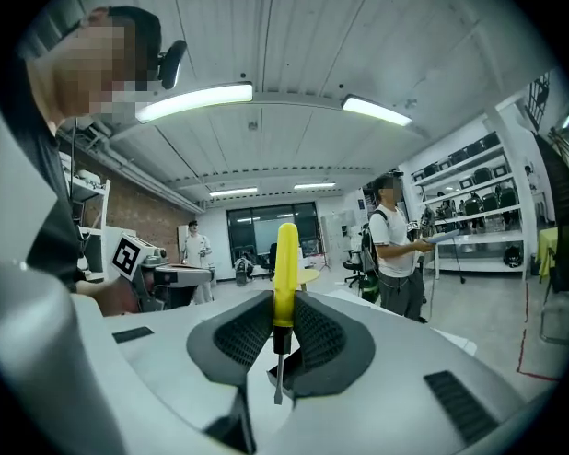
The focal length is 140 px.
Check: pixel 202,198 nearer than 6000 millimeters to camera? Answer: Yes.
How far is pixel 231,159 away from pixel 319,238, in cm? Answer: 398.5
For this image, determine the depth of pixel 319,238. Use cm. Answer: 519.8
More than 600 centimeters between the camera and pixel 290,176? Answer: No.
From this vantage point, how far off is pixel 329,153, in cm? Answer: 280.8
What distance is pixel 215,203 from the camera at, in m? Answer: 4.760
